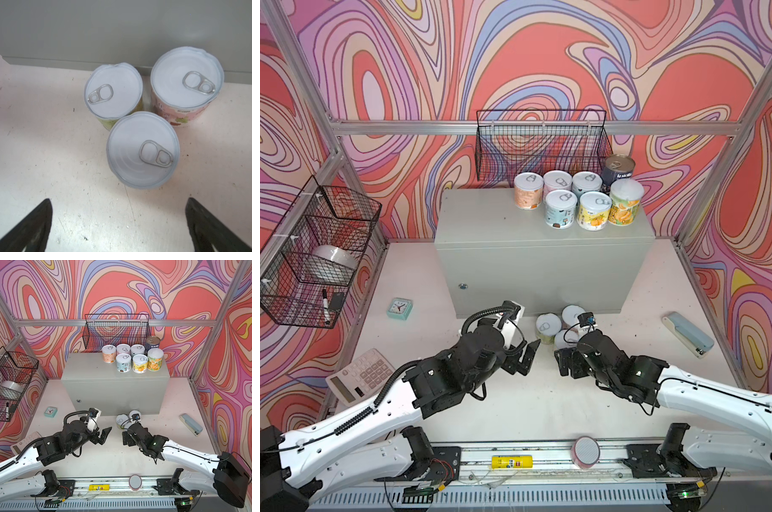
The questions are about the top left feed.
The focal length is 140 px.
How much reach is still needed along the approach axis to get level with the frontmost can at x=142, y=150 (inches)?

2.3 inches

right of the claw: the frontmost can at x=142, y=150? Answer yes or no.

yes

